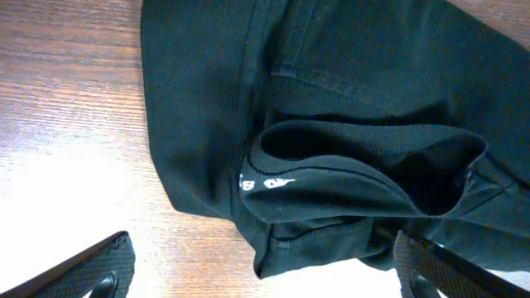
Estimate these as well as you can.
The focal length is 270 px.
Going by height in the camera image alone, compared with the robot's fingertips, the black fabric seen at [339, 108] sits higher.
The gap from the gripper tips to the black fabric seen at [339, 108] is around 11 centimetres.
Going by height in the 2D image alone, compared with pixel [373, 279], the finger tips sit higher.
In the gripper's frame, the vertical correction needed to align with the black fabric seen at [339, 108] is 2 centimetres up.
